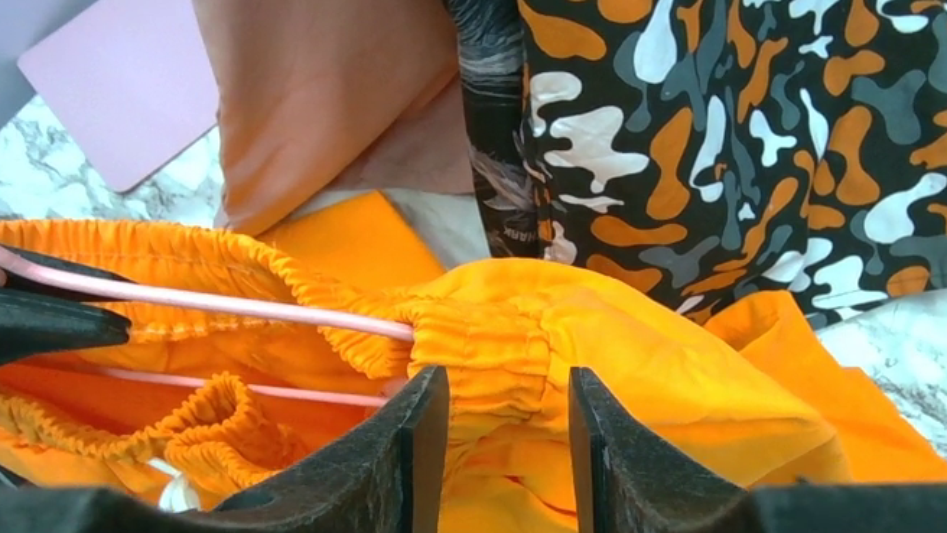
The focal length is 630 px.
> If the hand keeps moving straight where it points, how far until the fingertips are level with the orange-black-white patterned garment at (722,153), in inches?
around 7.5 inches
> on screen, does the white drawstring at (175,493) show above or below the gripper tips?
below
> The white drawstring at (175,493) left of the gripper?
yes
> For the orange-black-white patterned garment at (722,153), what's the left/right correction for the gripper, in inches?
4.1 inches right
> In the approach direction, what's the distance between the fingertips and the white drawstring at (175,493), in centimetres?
around 1.3 centimetres
